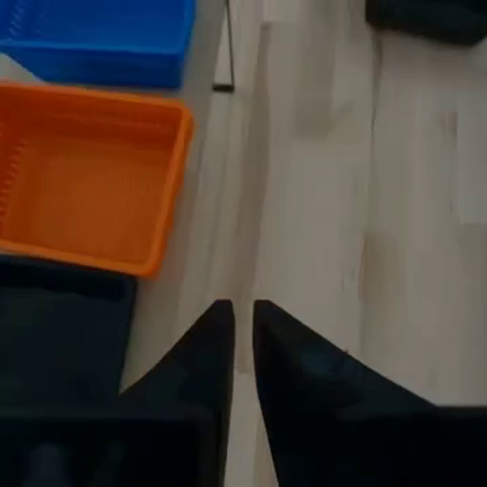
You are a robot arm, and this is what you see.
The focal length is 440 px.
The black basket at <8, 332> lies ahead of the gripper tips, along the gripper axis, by 0.200m.
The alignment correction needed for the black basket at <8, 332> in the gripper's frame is 0.166m left and 0.122m down.
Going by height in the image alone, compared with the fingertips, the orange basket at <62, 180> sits higher.
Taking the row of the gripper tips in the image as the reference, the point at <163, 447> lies below it.
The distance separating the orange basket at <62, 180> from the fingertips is 0.264m.
